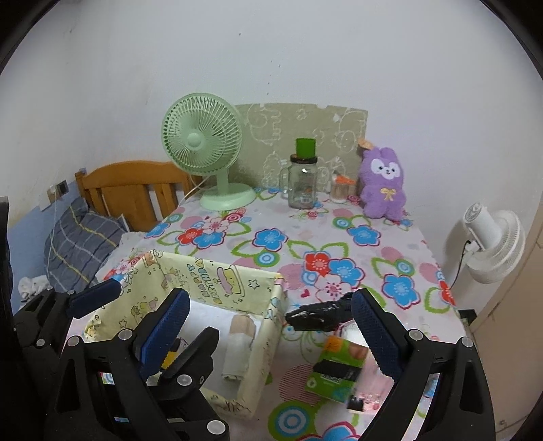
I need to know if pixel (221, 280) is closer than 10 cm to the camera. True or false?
false
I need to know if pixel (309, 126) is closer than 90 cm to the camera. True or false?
true
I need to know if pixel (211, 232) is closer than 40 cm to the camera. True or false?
false
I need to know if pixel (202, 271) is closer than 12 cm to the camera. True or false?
false
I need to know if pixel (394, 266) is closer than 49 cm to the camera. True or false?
true
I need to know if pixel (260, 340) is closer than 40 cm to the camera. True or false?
true
